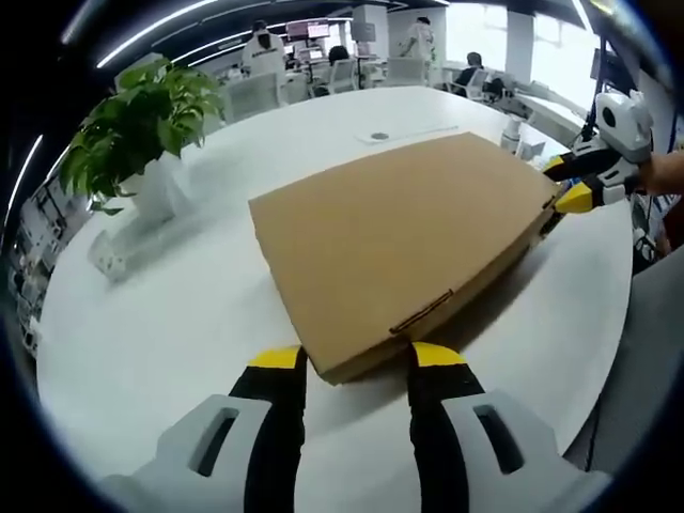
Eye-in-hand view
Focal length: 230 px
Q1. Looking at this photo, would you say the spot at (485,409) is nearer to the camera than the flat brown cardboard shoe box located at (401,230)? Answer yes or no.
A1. Yes.

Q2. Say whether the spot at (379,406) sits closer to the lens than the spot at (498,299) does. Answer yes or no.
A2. Yes.

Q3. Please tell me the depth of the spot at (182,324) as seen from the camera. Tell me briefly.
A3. The spot at (182,324) is at a depth of 20.3 centimetres.

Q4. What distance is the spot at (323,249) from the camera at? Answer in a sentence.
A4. The spot at (323,249) lies at roughly 13.8 centimetres from the camera.

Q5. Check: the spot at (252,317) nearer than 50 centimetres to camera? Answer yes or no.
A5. Yes.

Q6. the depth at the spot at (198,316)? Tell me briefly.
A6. The camera depth at the spot at (198,316) is 21.0 centimetres.

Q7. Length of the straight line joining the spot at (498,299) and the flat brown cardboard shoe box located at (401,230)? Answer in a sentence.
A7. The distance of the spot at (498,299) from the flat brown cardboard shoe box located at (401,230) is about 14.8 centimetres.

